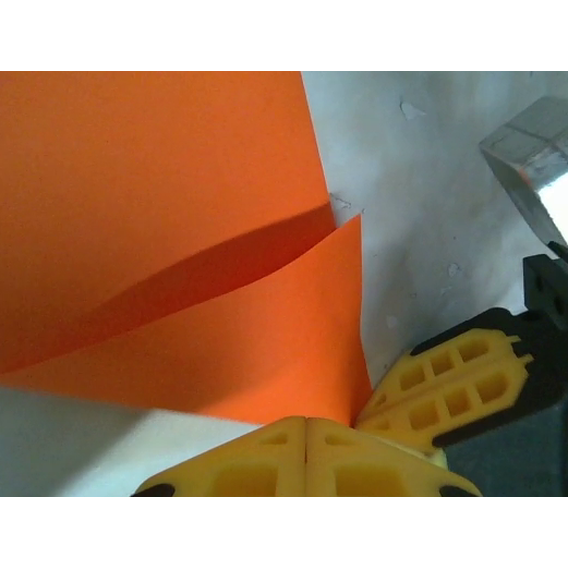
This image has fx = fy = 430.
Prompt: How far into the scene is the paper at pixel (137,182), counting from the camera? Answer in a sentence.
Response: From where the picture was taken, the paper at pixel (137,182) is about 3.8 inches away.

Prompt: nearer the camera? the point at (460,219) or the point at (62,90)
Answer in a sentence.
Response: Of the point at (460,219) and the point at (62,90), the lower depth value goes to the point at (62,90).

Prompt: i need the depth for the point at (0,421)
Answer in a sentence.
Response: The distance from the camera to the point at (0,421) is 3.3 inches.

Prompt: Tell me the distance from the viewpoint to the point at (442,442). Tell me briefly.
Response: The point at (442,442) sits 4.8 inches from the camera.

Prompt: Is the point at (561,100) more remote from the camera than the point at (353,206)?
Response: no

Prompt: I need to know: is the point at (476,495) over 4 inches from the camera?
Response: no

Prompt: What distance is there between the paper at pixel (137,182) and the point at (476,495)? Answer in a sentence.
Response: The real-world distance between the paper at pixel (137,182) and the point at (476,495) is approximately 3.4 inches.

